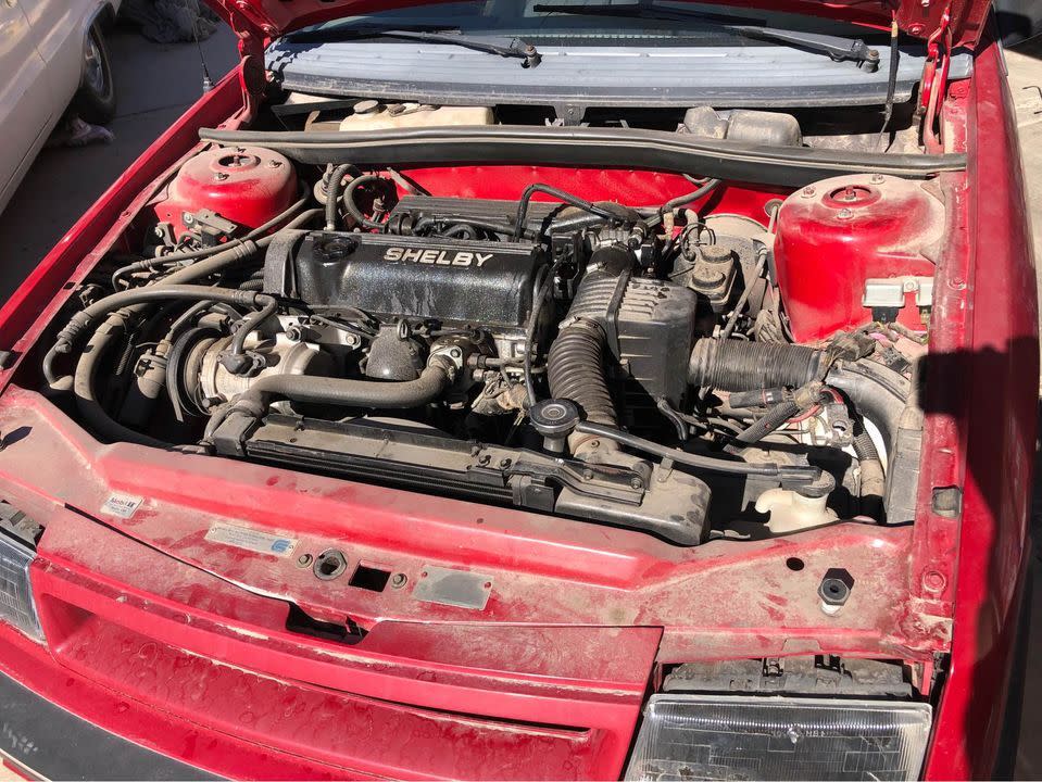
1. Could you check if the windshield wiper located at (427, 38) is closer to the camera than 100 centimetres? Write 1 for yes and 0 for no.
0
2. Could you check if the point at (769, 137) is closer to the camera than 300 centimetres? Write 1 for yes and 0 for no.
1
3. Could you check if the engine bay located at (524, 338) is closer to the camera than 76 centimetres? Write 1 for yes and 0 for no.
0
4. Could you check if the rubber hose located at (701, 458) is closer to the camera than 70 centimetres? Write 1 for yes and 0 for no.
0
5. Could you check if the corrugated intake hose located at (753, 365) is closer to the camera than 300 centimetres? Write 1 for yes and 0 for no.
1
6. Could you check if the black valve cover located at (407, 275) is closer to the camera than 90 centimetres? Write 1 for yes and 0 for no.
0
